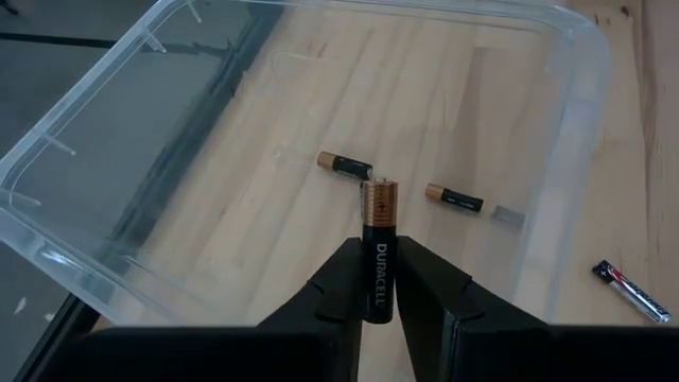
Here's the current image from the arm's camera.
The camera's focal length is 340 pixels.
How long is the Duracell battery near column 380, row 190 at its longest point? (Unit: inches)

1.6 in.

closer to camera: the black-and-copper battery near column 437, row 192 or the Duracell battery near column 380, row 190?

The Duracell battery.

